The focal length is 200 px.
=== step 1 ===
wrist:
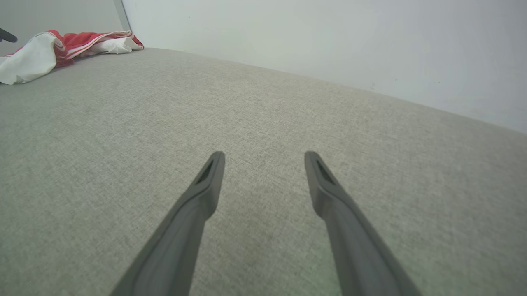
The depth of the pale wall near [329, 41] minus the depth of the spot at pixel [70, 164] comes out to thirty centimetres.
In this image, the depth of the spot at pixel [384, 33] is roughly thirty-nine centimetres.
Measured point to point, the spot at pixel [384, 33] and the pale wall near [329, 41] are eleven centimetres apart.
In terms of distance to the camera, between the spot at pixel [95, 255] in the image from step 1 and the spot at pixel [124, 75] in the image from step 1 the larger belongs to the spot at pixel [124, 75] in the image from step 1.
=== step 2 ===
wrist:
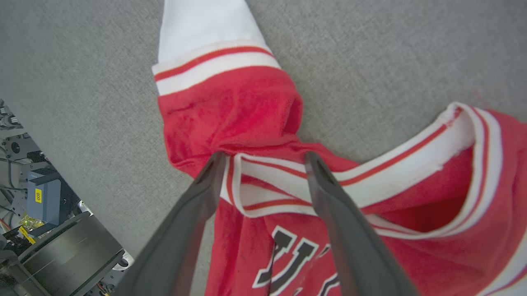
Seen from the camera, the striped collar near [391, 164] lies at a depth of twelve centimetres.
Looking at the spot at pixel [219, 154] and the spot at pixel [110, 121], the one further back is the spot at pixel [110, 121].
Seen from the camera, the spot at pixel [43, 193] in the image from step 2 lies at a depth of thirty-eight centimetres.
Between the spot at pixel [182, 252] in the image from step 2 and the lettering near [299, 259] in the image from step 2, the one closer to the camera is the spot at pixel [182, 252] in the image from step 2.
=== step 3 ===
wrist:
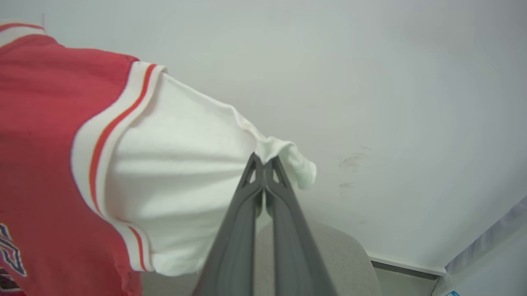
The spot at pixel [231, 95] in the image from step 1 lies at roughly twenty-four centimetres from the camera.
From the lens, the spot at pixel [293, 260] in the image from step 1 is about nine centimetres away.
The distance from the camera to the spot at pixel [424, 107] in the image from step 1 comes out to twenty-four centimetres.
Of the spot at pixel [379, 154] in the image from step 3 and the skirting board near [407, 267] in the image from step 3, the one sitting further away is the skirting board near [407, 267] in the image from step 3.
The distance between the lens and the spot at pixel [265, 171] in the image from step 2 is eleven centimetres.
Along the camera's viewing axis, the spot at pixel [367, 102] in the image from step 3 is fifty-two centimetres out.
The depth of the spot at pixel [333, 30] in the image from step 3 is forty-five centimetres.
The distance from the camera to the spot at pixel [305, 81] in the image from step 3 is fifty-one centimetres.
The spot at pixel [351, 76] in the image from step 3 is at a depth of forty-nine centimetres.
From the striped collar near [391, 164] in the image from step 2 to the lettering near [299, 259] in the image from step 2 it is eight centimetres.
